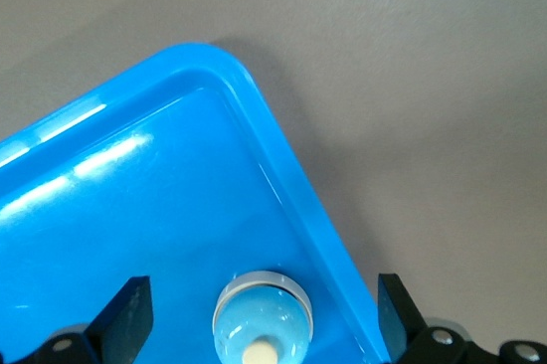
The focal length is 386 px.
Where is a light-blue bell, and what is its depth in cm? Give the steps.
Pixel: (263, 325)
Edges: (212, 324), (313, 324)
Size in pixels = 313 − 212 = 101 px
Real size ≈ 6.2 cm
Distance from the camera = focal length × real size / size in pixels = 386 × 6.2 / 101 = 23.7 cm
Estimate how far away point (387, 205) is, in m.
0.25
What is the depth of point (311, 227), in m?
0.22
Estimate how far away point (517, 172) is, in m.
0.24
